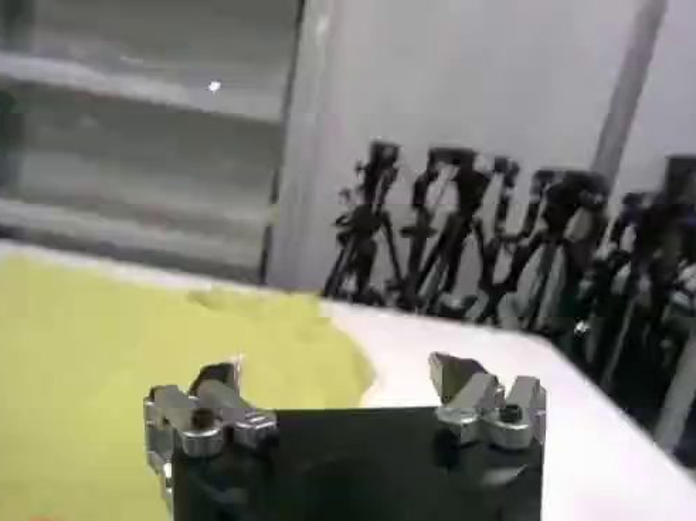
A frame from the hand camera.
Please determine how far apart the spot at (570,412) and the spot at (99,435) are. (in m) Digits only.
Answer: 0.38
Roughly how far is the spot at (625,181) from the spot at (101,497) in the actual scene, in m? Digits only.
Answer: 1.88
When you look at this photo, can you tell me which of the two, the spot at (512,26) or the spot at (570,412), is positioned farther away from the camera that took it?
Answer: spot at (512,26)
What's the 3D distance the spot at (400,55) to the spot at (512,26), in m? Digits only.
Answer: 0.37
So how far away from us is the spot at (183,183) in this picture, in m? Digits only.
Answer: 1.40
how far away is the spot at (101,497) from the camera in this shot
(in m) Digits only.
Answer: 0.24
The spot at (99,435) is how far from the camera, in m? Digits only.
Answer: 0.28
